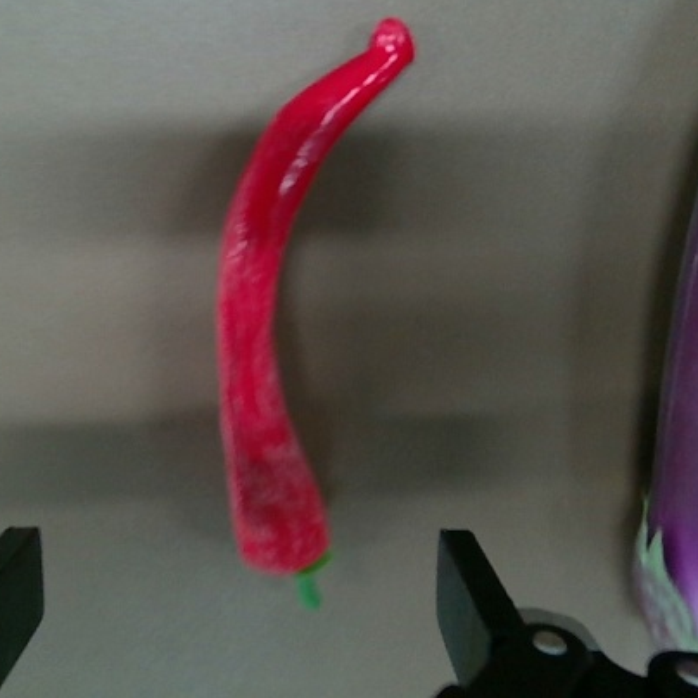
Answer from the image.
the red chili pepper @ column 280, row 524 offset from gripper (L/R) ... right: 0.9 centimetres
camera range to the red chili pepper @ column 280, row 524 ... 20.4 centimetres
